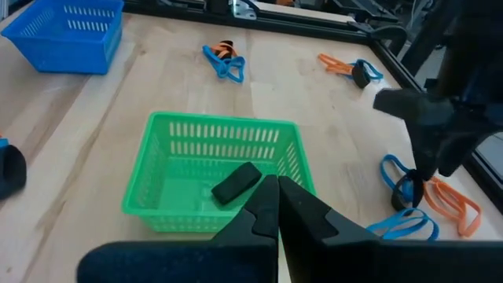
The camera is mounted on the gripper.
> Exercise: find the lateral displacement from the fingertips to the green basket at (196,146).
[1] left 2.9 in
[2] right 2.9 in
[1]
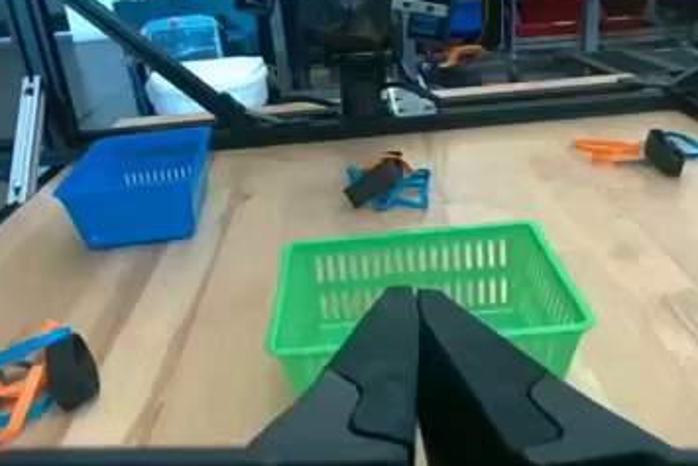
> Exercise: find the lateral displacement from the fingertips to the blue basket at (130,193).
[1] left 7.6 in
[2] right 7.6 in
[1]
